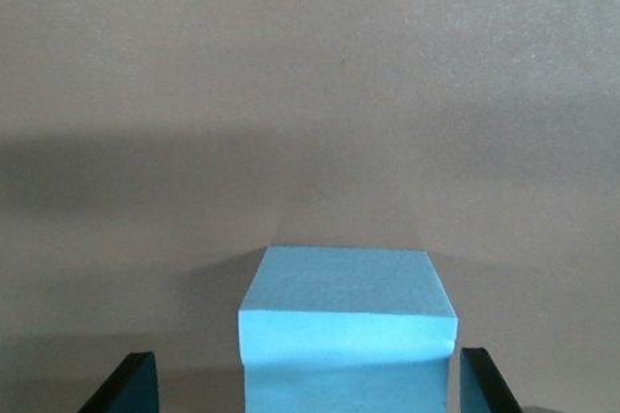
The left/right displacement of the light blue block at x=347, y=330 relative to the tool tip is 1.2 cm to the right.
